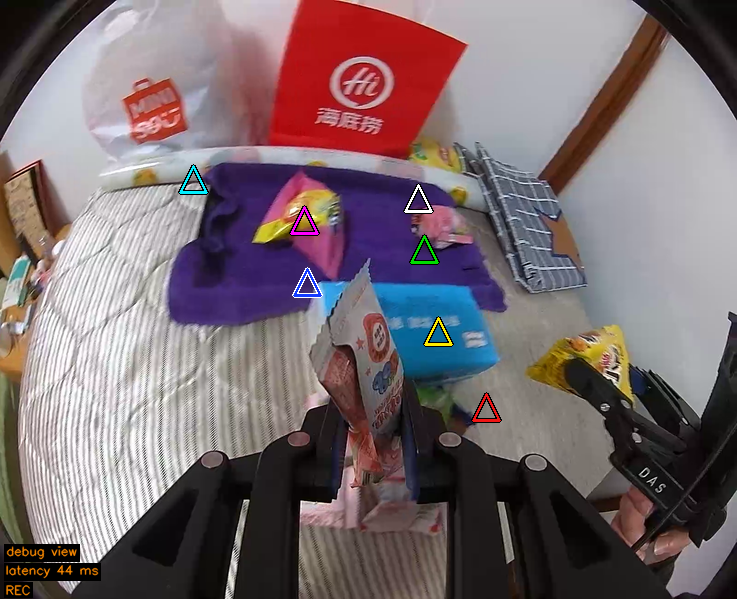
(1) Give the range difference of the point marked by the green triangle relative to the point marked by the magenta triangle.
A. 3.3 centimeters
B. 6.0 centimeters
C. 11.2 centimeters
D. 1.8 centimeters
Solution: C. 11.2 centimeters
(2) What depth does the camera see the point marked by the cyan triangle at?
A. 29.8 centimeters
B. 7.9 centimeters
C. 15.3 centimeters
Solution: A. 29.8 centimeters
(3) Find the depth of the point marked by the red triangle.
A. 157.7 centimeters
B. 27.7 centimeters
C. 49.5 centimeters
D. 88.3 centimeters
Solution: B. 27.7 centimeters
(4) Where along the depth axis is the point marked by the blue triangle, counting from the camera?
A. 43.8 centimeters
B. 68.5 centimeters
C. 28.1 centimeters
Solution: C. 28.1 centimeters
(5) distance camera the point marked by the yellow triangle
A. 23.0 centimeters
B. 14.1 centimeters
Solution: A. 23.0 centimeters
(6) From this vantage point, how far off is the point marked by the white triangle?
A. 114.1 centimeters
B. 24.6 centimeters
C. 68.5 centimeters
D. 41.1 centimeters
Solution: D. 41.1 centimeters
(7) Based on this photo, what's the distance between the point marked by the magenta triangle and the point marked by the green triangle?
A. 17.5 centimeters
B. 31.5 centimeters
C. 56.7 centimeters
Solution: A. 17.5 centimeters
